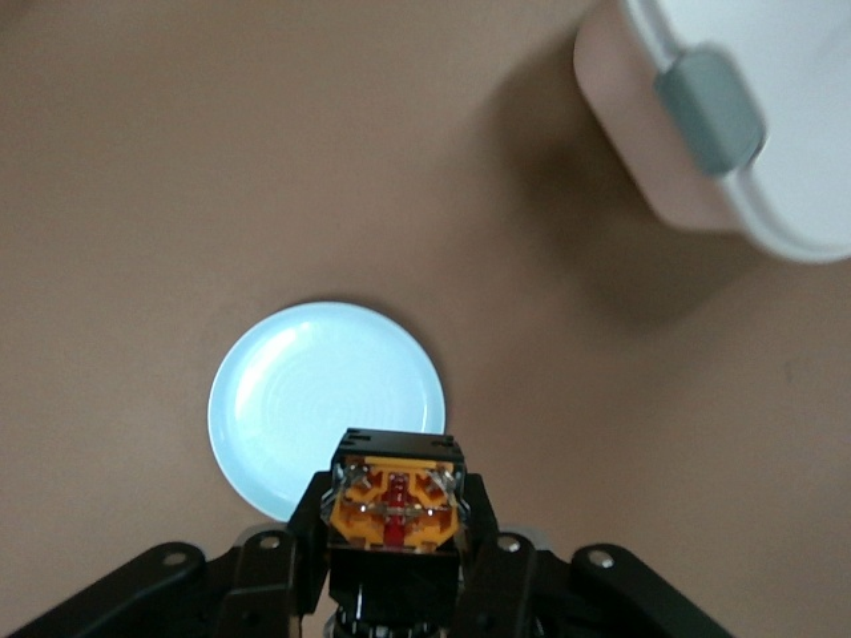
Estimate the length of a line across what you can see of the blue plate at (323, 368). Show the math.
Real size ≈ 18.1 cm
Edges: (214, 453), (415, 341)
Size in pixels = √((415 − 214)² + (453 − 341)²) = 230 px
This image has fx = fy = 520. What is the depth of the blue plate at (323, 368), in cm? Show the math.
Depth = focal length × real size / size in pixels = 520 × 18.1 / 230 = 40.9 cm
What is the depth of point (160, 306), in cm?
40.1
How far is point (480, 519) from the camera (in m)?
0.13
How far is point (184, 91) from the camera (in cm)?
38.2
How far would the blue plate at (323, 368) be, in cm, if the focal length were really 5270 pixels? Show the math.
Depth = focal length × real size / size in pixels = 5270 × 18.1 / 230 = 414.7 cm
